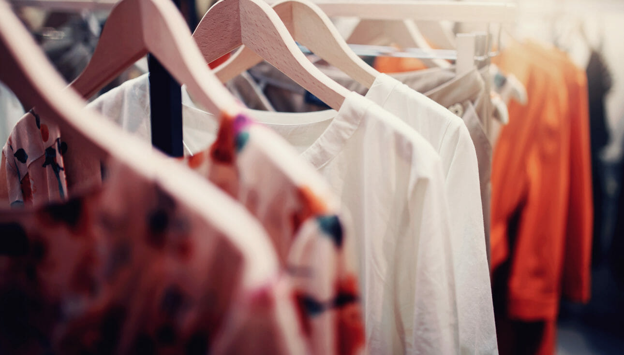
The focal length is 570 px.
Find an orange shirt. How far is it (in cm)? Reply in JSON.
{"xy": [543, 189], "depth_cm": 129.7}
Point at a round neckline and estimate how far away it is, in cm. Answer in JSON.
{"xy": [326, 138], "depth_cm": 75.2}
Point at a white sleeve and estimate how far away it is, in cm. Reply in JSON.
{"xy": [468, 245], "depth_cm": 76.2}
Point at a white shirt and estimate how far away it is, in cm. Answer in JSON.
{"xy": [374, 204], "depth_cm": 73.2}
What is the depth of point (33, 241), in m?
0.537
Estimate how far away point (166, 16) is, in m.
0.596
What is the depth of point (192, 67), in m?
0.576
